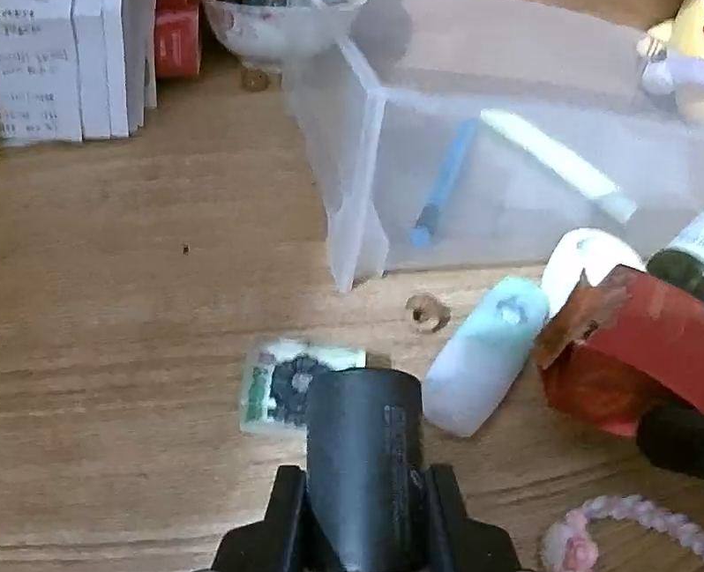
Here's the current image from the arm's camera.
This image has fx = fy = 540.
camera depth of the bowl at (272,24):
11.2 inches
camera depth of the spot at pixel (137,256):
7.9 inches
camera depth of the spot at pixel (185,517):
5.1 inches
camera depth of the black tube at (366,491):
4.0 inches
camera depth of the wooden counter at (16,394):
5.9 inches
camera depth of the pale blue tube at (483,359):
6.5 inches
